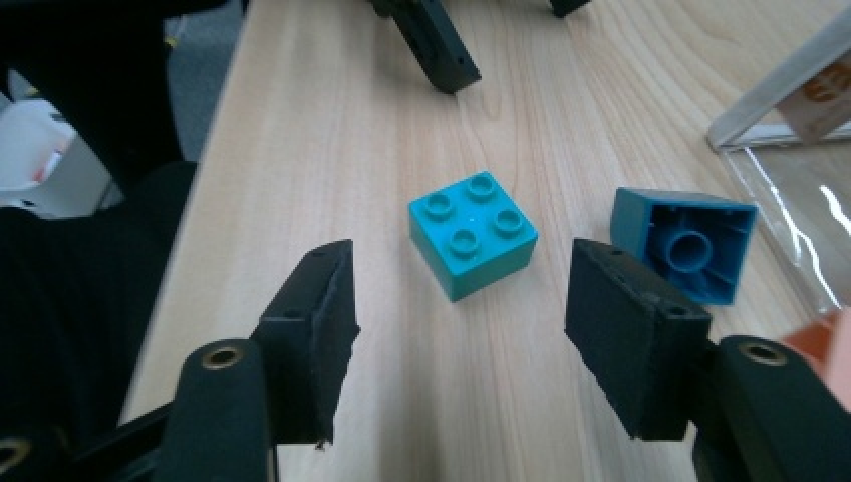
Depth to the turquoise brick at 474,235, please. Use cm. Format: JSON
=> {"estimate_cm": 13.5}
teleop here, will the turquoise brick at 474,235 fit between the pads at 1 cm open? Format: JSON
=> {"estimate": false}
